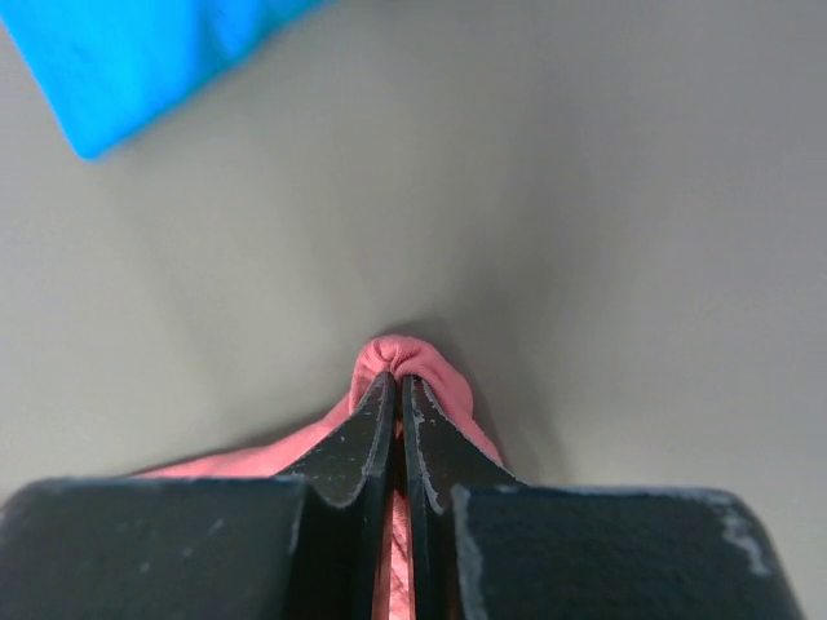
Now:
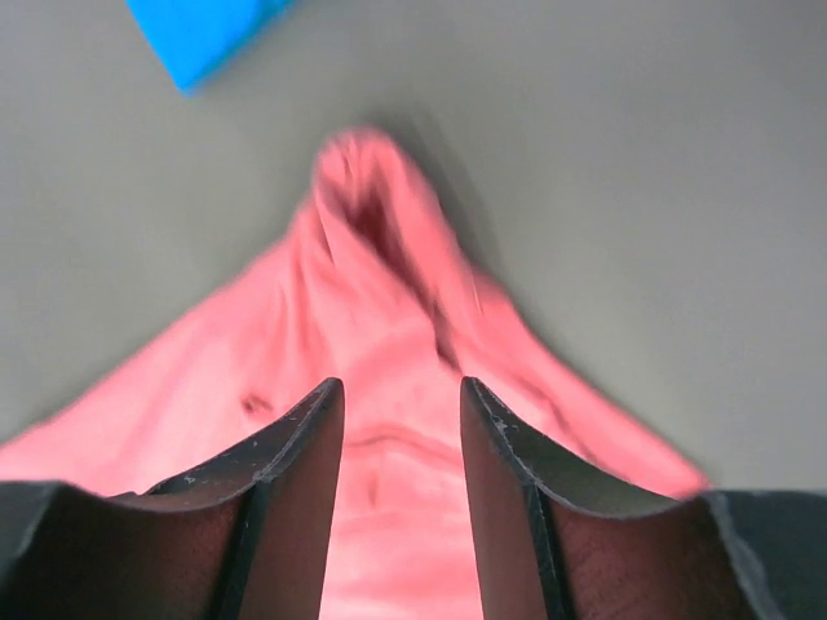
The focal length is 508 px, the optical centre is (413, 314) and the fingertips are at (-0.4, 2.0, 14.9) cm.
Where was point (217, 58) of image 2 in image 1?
[136, 126]
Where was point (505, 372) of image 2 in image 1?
out of view
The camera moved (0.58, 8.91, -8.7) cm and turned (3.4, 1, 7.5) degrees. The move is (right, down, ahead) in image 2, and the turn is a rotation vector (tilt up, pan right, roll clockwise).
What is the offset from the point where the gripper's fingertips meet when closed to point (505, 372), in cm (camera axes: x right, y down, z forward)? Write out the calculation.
Match in image 1: out of view, so can't triangulate
Depth by eye ≈ 24.1 cm
Right of the camera = (x - centre x) * depth / focal length = (505 - 413) * 24.1 / 508 = 4.4 cm
Down from the camera = (y - centre y) * depth / focal length = (372 - 314) * 24.1 / 508 = 2.8 cm
From the fingertips = (right, down, depth) - fingertips = (4.4, 2.8, 24.1) - (-0.4, 2.0, 14.9) = (4.8, 0.8, 9.2) cm
Between the fingers? no
